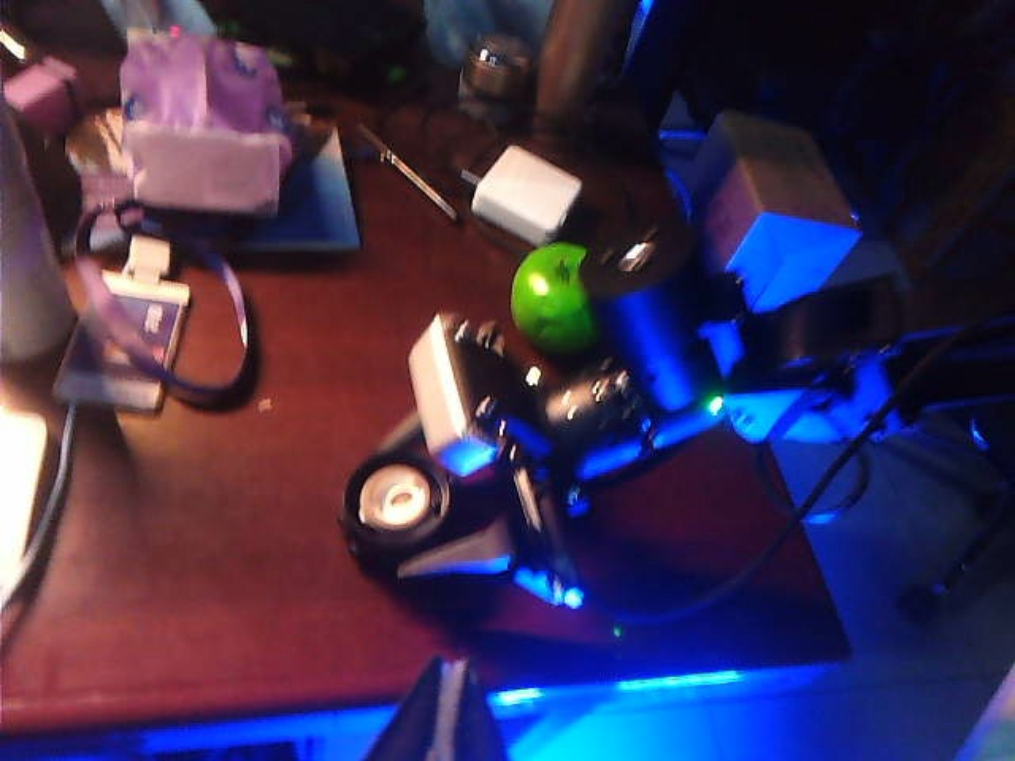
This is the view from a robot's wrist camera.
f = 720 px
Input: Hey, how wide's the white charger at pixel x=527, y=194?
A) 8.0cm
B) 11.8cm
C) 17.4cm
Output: A)
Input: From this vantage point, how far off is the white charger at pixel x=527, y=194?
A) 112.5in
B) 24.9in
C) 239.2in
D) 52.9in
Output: B)
